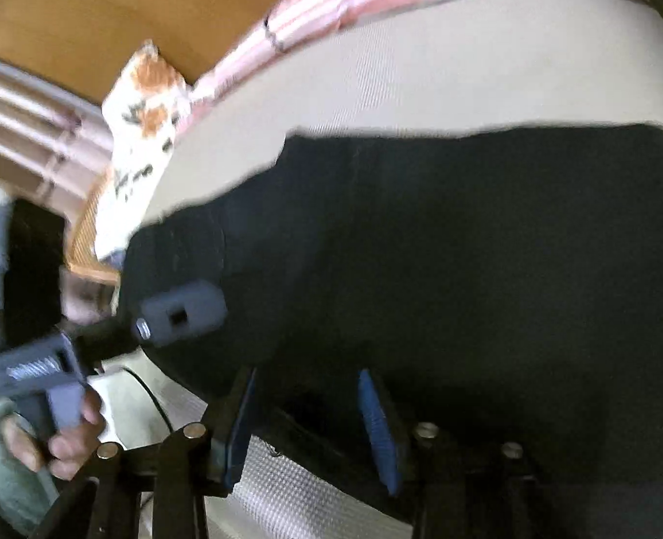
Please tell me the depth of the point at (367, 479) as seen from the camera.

118 mm

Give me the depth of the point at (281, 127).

311 mm

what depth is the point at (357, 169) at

198 mm

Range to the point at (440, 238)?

149 mm

